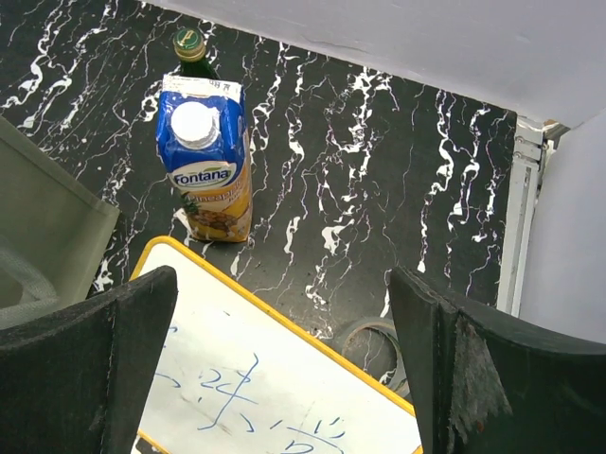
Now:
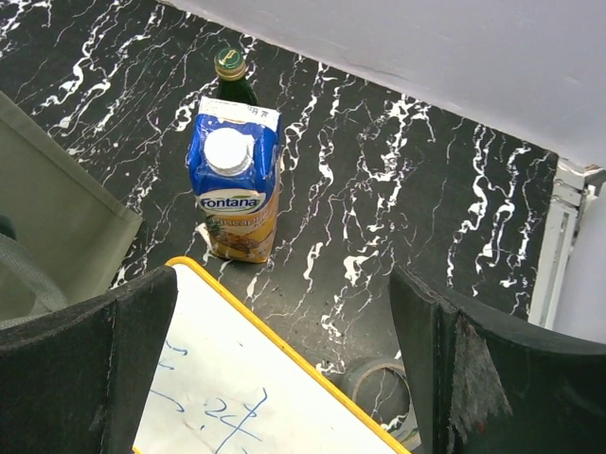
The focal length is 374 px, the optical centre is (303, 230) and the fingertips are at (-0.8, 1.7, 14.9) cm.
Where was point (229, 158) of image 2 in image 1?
[197, 131]
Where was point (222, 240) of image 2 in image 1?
[200, 220]
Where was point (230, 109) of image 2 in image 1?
[193, 84]
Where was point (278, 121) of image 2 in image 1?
[241, 93]
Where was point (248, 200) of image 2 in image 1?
[220, 172]
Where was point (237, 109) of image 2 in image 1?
[199, 84]
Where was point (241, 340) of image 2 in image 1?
[228, 310]
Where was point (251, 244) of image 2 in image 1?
[229, 221]
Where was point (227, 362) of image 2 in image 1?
[217, 333]
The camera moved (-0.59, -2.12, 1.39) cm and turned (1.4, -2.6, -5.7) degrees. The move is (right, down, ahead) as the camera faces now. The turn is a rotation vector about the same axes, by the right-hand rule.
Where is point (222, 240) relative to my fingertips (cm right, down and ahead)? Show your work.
Same point in image 1: (200, 220)
Lens distortion: small
With the camera's turn undone = (200, 220) rotated by (-1.4, 2.6, 5.7) degrees = (219, 220)
Parallax in y = 220 - 240 = -20 px
Pixels from centre = 220 - 230 = -10 px
Depth = (focal length * move down - pixels from centre * move ahead) / parallax = (374 * (-2.12) - (-10) * 1.39) / (-20) = (-792.88 - (-13.9)) / (-20) = -778.98 / (-20) = 38.9 cm
Right of the camera = (x - centre x) * depth / focal length = (222 - 303) * 38.9 / 374 = -8.4 cm
Down from the camera = (y - centre y) * depth / focal length = (240 - 230) * 38.9 / 374 = 1.0 cm
Offset = (right, down, depth) - fingertips = (-8.4, 1.0, 38.9) - (-0.8, 1.7, 14.9) = (-7.6, -0.7, 24.0) cm
Would closing now pinch that exact spot? no
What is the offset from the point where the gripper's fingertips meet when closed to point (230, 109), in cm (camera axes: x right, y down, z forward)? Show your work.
Same point in image 1: (193, 84)
Lens distortion: small
With the camera's turn undone = (193, 84) rotated by (-1.4, 2.6, 5.7) degrees = (226, 87)
Parallax in y = 87 - 109 = -22 px
Pixels from centre = 87 - 230 = -143 px
Depth = (focal length * move down - pixels from centre * move ahead) / parallax = (374 * (-2.12) - (-143) * 1.39) / (-22) = (-792.88 - (-198.77)) / (-22) = -594.11 / (-22) = 27.0 cm
Right of the camera = (x - centre x) * depth / focal length = (230 - 303) * 27.0 / 374 = -5.3 cm
Down from the camera = (y - centre y) * depth / focal length = (109 - 230) * 27.0 / 374 = -8.7 cm
Offset = (right, down, depth) - fingertips = (-5.3, -8.7, 27.0) - (-0.8, 1.7, 14.9) = (-4.5, -10.4, 12.1) cm
Would closing now pinch that exact spot? no
